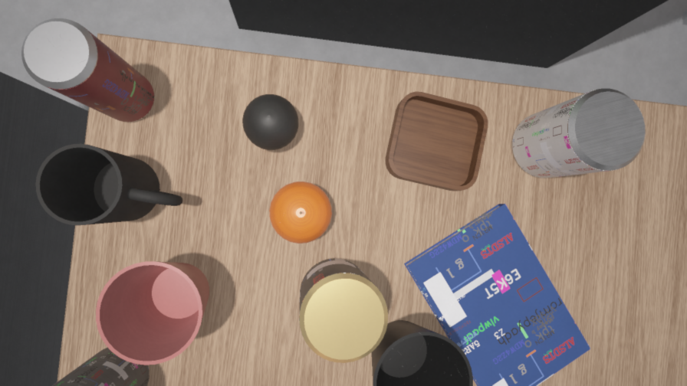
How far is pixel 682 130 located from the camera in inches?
20.00

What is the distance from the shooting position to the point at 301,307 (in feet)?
1.160

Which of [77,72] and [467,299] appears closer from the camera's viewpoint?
[77,72]

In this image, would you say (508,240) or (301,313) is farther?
(508,240)

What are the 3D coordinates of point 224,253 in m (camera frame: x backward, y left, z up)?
(-0.453, 0.125, -0.063)

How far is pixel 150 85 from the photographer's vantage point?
442 mm

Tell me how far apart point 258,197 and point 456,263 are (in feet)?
0.732

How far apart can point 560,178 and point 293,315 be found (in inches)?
13.20

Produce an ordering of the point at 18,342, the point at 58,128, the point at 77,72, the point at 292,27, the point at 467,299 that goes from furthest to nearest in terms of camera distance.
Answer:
the point at 292,27 → the point at 58,128 → the point at 18,342 → the point at 467,299 → the point at 77,72

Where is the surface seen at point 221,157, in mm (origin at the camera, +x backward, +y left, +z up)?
(-456, 128, 38)

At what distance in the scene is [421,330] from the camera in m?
0.389

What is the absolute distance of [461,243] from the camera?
18.20 inches

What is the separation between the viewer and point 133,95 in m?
0.398

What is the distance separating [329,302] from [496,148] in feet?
0.874

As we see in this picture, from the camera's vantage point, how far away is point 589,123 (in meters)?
0.379

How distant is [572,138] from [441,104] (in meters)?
0.141

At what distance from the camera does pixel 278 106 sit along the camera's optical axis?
0.411 meters
